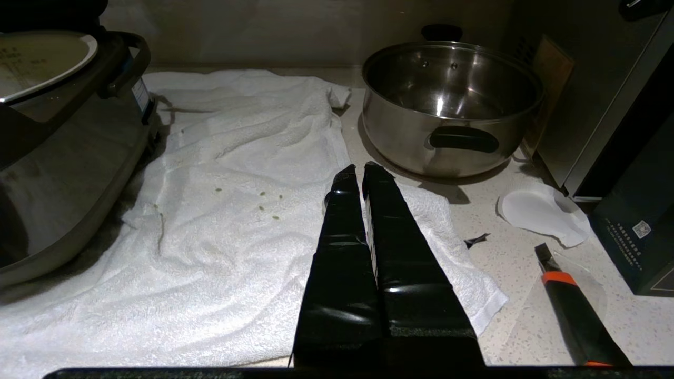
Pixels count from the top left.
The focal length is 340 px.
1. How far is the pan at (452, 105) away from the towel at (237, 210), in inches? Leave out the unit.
15.7
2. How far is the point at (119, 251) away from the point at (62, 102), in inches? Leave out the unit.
6.5
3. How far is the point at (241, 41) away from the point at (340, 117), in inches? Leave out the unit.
10.4
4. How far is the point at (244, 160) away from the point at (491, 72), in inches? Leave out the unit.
16.7
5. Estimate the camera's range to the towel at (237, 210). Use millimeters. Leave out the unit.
433
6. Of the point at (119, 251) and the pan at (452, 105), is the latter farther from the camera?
Yes.
